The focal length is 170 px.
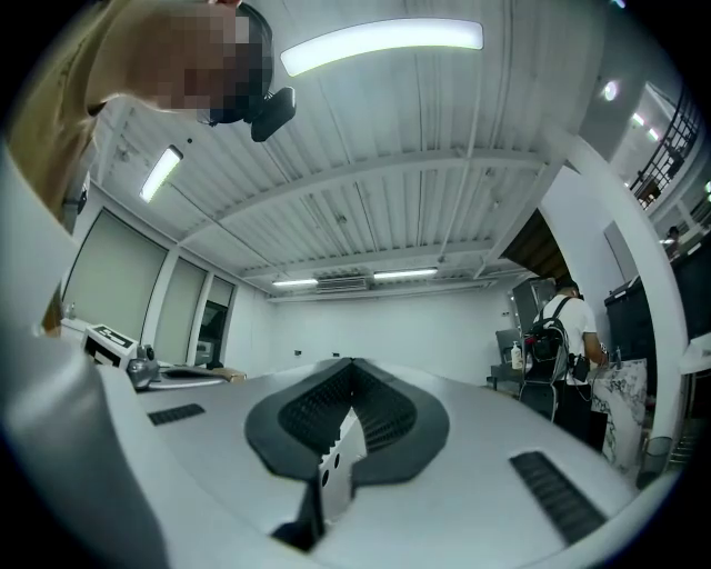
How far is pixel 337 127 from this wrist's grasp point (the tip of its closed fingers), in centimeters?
174.2

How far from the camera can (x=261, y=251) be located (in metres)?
3.04

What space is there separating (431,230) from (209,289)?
458.8 centimetres

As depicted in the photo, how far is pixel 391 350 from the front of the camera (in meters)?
3.69

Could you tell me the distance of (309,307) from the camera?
15.346ft

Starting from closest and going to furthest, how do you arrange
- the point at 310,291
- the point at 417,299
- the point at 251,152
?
the point at 251,152 → the point at 417,299 → the point at 310,291

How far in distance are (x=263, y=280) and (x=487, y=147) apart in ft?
16.14

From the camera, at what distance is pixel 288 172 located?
1567 millimetres

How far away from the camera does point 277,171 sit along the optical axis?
154.0cm

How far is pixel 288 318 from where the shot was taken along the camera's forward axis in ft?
15.47

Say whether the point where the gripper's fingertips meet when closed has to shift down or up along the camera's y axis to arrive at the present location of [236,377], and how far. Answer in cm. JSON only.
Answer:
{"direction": "down", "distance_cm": 150.2}

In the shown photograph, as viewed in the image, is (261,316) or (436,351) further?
(261,316)

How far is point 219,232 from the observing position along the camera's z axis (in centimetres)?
241.9

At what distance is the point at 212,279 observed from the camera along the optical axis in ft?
10.41

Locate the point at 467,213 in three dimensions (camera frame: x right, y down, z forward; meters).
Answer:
(1.583, -0.922, 2.028)

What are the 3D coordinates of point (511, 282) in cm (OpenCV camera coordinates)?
(406.9, 9.4, 343.2)

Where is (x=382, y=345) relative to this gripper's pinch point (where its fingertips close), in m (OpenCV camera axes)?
(0.665, 1.506, 3.688)

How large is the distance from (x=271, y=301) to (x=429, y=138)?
5.10m

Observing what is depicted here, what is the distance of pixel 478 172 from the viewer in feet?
4.70

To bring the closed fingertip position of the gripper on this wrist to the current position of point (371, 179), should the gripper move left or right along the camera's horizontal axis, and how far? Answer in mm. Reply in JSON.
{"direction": "right", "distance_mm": 191}

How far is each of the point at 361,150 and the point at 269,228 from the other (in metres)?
1.80

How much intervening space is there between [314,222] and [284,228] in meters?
0.51

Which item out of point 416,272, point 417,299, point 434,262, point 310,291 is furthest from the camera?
point 310,291

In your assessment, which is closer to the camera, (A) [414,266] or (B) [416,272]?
(B) [416,272]

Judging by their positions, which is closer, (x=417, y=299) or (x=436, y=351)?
(x=436, y=351)

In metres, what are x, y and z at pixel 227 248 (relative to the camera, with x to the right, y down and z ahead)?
(-2.560, -0.619, 2.871)

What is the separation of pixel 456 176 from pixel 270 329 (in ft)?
18.05
